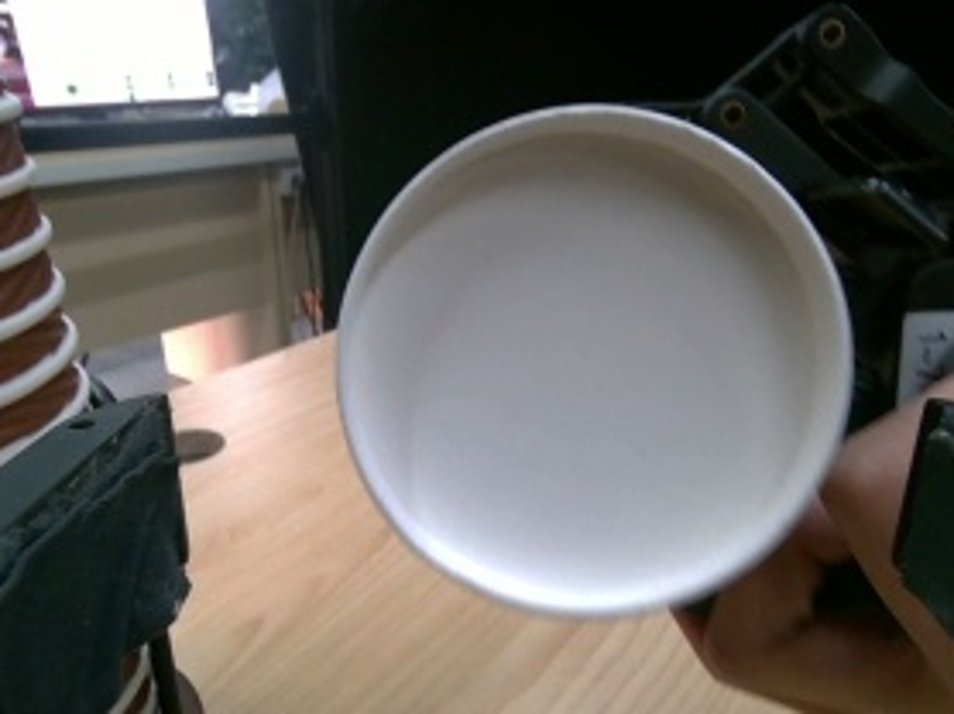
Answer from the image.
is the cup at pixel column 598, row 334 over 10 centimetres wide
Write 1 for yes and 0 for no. 0
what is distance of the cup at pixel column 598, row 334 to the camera I'd estimate 0.081 metres.
